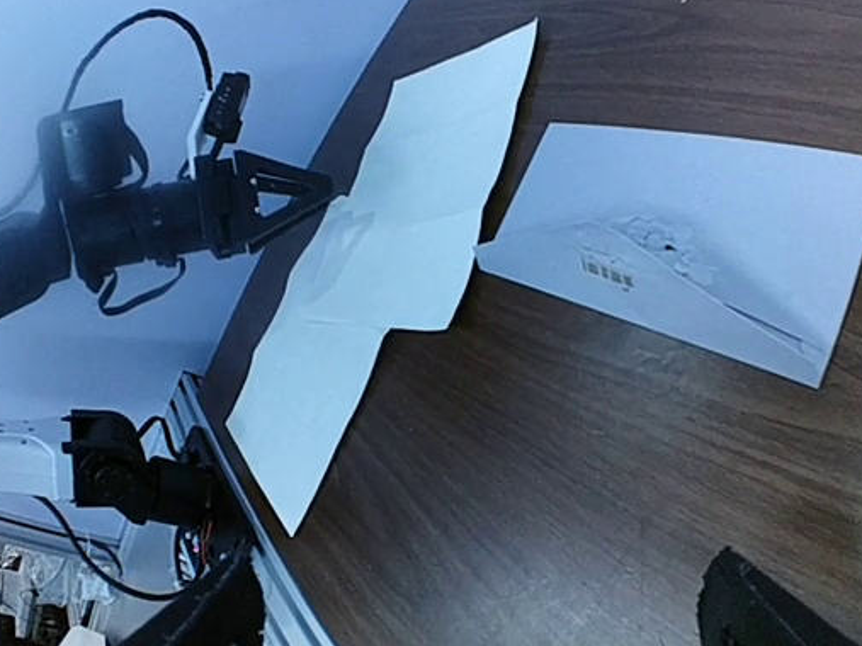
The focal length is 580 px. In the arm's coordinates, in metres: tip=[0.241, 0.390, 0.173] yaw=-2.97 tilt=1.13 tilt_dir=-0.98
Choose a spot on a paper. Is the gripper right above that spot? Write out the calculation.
Paper: at (720, 242)
Where the gripper would land: (746, 578)
Gap right in the picture ≈ 0.019 m, after correcting for the viewing angle (in raw pixels, the point is left of the landing spot)
Gap up in the picture ≈ 0.153 m
Picture right, in the arm's axes = (cos(yaw), sin(yaw)) = (cos(-2.97), sin(-2.97)) = (-0.985, -0.171)
Picture up, in the arm's axes = (-sin(yaw), cos(yaw)) = (0.171, -0.985)
Move = gap right · picture right + gap up · picture up = 0.019 · (-0.985, -0.171) + 0.153 · (0.171, -0.985) = (0.007, -0.154) m
New position = tip + move = (0.241, 0.390) + (0.007, -0.154) = (0.248, 0.236) m
Distance to move = √(0.007² + (-0.154)²) = 0.154 m
Lined up (within 0.02 m)? 0.154 ≥ 0.02, so no
